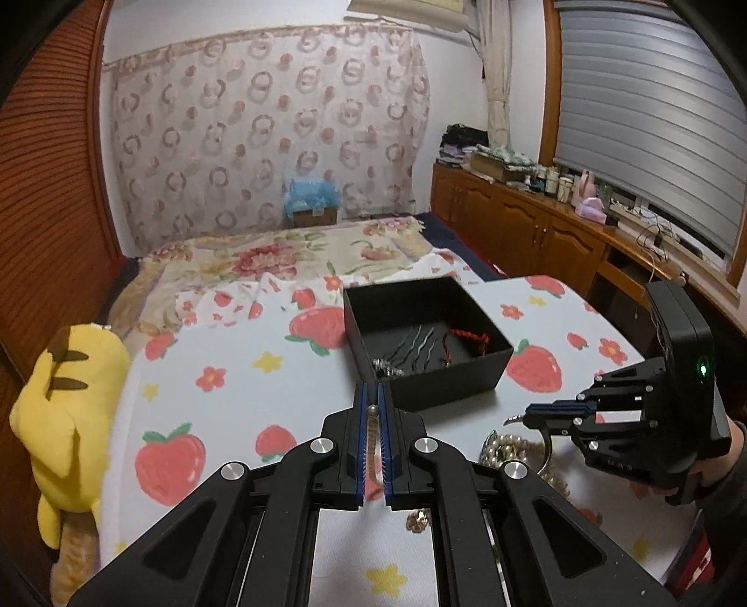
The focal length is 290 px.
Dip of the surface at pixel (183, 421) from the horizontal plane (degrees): 0°
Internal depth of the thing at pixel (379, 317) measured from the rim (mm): 53mm
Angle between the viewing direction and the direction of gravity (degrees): 54°
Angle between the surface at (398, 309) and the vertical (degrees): 13°
